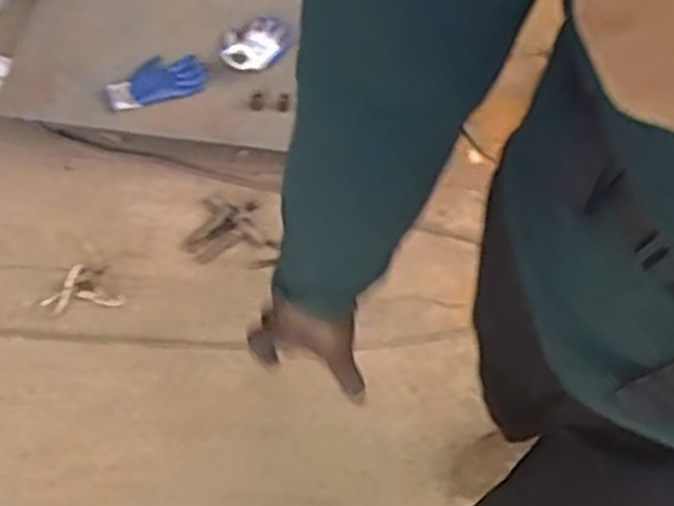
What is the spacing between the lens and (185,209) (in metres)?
1.607

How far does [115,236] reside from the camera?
1554 mm

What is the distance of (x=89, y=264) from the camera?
1.504 meters

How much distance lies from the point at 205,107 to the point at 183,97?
51 millimetres

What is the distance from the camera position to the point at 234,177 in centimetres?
165.3

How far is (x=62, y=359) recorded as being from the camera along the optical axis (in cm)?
140.9

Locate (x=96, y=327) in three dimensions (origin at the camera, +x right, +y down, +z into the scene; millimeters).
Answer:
(-460, 143, 1450)

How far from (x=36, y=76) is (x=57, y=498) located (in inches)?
35.91

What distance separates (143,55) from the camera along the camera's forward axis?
1.842 m

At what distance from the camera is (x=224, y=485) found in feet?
4.296

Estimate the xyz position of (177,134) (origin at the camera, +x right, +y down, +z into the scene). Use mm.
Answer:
(-339, -246, 1640)

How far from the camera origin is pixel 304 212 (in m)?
0.600

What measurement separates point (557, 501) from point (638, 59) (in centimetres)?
42.1

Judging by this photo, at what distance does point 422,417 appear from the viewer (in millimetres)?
1419

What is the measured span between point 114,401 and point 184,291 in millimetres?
254

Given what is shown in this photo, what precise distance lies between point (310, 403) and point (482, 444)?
0.311 meters

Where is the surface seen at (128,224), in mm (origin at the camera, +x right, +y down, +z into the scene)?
(-429, -55, 1570)
